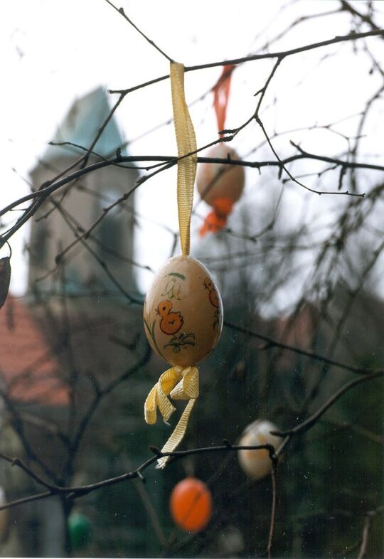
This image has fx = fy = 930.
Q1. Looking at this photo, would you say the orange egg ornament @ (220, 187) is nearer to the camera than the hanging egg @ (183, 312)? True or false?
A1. false

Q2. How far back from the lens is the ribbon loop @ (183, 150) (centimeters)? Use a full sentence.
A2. From the viewpoint of this photo, the ribbon loop @ (183, 150) is 50.2 cm away.

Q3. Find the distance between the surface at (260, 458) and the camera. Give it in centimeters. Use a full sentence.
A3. From the viewpoint of this photo, the surface at (260, 458) is 92.9 cm away.

